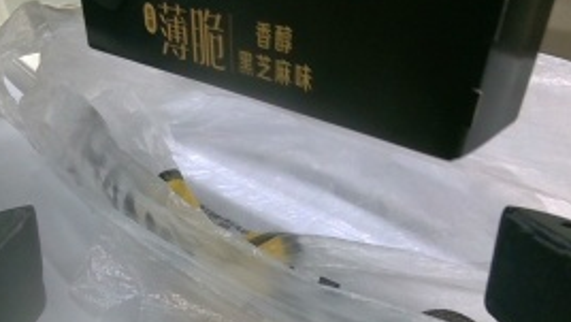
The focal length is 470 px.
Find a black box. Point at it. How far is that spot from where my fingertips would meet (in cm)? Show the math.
Where the fingertips would meet: pixel (257, 218), depth ≈ 11.2 cm
Black box: pixel (373, 33), depth ≈ 13.4 cm
Forward = object depth - fingertip depth = 13.4 - 11.2 = 2.2 cm
Right of the fingertips ≈ 3.6 cm
Down from the fingertips ≈ -5.3 cm
Distance = √(forward² + right² + down²) = √(2.2² + 3.6² + (-5.3)²) = 6.8 cm
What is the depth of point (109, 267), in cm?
21.5
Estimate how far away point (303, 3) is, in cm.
14.4
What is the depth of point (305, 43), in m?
0.149
